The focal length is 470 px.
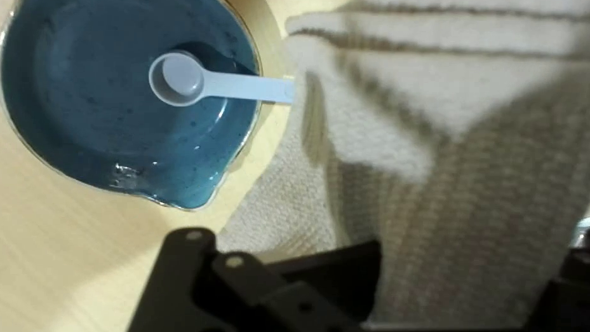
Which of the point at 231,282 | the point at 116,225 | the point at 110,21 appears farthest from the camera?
the point at 116,225

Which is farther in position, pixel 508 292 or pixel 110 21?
pixel 110 21

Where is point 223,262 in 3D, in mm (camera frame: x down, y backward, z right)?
(24, -114, -17)

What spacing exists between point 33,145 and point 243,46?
0.569 ft

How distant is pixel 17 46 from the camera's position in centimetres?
32.1

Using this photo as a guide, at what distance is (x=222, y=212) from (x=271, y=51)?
0.552 ft

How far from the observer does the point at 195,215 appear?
1.510 ft

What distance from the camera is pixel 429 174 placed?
126 millimetres

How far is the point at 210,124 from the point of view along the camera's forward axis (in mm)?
407

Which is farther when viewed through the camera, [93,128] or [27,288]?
[27,288]

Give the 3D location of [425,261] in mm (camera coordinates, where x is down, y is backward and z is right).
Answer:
(26, -125, 35)

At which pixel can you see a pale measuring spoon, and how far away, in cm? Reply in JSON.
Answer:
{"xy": [233, 86], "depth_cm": 37.0}

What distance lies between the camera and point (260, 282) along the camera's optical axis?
0.10 m

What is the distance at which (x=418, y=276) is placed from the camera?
0.412 ft

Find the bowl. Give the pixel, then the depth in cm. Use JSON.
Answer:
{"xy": [94, 64], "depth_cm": 35.7}

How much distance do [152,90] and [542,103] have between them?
1.058 ft

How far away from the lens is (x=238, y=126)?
397 millimetres

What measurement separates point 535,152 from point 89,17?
32.1 cm

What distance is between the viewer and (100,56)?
1.165 feet
